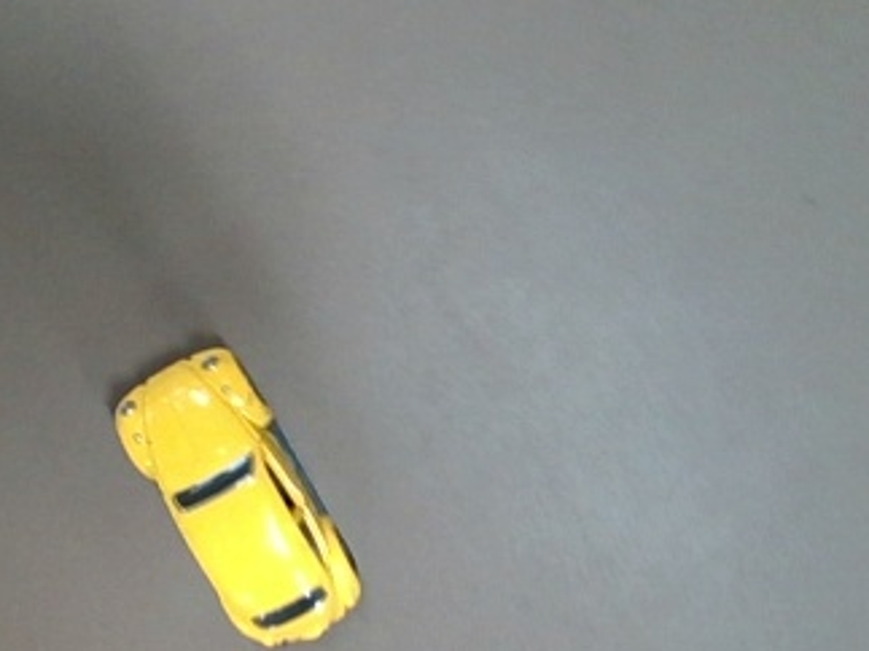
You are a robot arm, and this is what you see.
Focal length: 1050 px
**How far should the jaws open to grab the yellow beetle car @ <200, 431>? Answer in a sentence.**
To fit around the yellow beetle car @ <200, 431>, the fingers should spread 0.043 metres.

**How big is the yellow beetle car @ <200, 431> along its longest side? Answer in a sentence.**
At its longest, the yellow beetle car @ <200, 431> measures roughly 0.098 metres.

**What distance is the yellow beetle car @ <200, 431> from the camera at? Answer in a sentence.**
From where the picture was taken, the yellow beetle car @ <200, 431> is about 0.325 metres away.

